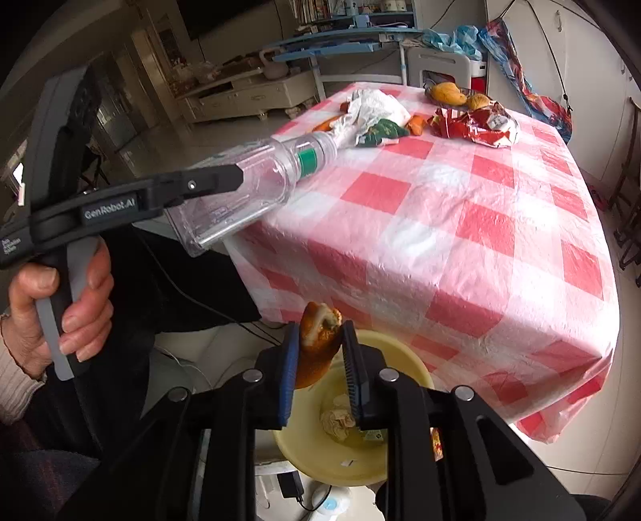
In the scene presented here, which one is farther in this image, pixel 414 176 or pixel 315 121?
pixel 315 121

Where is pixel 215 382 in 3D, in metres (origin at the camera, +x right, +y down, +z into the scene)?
(-0.288, 0.313, 0.584)

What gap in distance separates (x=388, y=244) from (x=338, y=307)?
0.481 feet

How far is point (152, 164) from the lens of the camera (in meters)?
1.849

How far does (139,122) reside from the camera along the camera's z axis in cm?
314.8

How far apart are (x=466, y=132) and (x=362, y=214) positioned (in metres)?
0.208

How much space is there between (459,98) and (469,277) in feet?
1.274

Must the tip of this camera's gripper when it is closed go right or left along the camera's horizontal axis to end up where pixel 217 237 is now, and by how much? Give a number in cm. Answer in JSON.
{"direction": "left", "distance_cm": 7.8}

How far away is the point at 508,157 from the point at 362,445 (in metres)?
0.568

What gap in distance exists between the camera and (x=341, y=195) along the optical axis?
23.5 cm

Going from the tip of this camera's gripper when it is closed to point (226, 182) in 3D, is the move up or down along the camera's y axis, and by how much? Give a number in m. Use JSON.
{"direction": "up", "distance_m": 0.091}

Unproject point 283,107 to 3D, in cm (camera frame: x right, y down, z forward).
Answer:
(-24.9, -110.9, 142.0)

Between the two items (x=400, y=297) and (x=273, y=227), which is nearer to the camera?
(x=400, y=297)

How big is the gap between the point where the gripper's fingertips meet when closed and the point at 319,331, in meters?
0.010

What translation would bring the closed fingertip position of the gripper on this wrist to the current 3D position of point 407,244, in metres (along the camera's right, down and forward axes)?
(0.068, -0.056, 0.056)

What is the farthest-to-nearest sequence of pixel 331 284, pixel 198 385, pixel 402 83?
pixel 402 83, pixel 198 385, pixel 331 284

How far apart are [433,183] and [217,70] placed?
7.851 ft

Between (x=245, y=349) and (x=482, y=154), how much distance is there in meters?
0.678

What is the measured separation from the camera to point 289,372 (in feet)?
0.277

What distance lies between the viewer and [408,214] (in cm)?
20.5

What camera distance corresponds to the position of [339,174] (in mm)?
257

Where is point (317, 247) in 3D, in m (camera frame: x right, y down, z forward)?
(-0.002, -0.019, 0.209)

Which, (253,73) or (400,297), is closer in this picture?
(400,297)

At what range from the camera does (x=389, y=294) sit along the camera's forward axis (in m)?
0.205

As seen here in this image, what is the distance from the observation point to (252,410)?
2.58 inches

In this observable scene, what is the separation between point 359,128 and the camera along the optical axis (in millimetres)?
284

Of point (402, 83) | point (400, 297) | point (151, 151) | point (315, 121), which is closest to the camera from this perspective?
point (400, 297)
